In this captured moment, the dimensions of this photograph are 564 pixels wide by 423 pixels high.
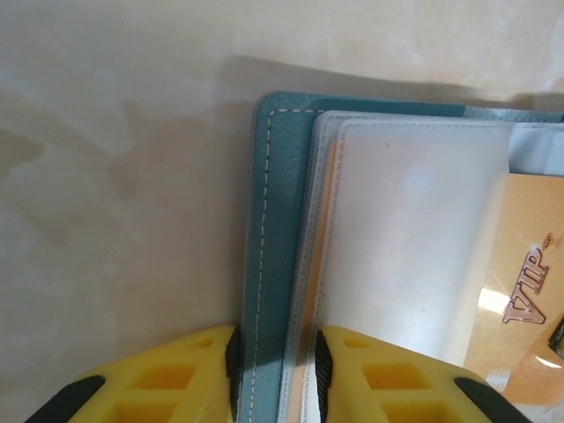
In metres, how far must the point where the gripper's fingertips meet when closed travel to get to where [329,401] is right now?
0.020

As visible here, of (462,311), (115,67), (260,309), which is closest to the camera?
(115,67)

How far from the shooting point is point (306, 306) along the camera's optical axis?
0.087 meters

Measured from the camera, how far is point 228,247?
8.4 cm

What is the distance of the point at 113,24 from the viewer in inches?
2.43

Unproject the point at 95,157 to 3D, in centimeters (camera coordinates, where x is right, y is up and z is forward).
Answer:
(-3.5, 1.1, 6.7)

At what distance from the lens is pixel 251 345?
0.288 ft

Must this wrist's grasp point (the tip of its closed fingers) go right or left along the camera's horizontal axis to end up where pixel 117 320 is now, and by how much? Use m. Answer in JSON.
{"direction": "left", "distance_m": 0.037}

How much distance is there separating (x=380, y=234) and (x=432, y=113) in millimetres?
33

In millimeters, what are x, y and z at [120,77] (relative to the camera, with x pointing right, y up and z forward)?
(-29, 26, 65)

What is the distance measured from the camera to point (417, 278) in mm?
96

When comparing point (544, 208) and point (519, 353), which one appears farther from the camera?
point (519, 353)

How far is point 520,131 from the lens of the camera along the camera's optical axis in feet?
0.312

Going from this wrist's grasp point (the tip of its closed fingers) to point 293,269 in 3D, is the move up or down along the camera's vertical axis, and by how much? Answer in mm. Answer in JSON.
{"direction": "up", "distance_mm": 21}

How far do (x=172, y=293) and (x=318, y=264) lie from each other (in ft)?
0.117

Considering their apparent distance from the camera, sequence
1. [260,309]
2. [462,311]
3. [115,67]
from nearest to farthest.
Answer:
1. [115,67]
2. [260,309]
3. [462,311]

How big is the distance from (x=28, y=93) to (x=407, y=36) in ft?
0.268

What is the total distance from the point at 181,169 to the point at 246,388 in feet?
0.197

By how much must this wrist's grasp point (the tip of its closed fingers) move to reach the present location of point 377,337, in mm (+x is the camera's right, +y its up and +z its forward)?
(28, -1, 5)

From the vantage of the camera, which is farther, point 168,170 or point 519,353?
point 519,353

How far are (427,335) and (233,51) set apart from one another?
0.096 metres

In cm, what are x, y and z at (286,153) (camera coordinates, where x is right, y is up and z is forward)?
(0.2, 1.3, 7.6)

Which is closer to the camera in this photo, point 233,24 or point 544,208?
point 233,24

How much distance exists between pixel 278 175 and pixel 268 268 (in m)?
0.022

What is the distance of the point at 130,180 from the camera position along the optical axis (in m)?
0.071

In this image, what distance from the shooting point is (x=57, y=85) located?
62mm

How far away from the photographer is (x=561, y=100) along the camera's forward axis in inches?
4.28
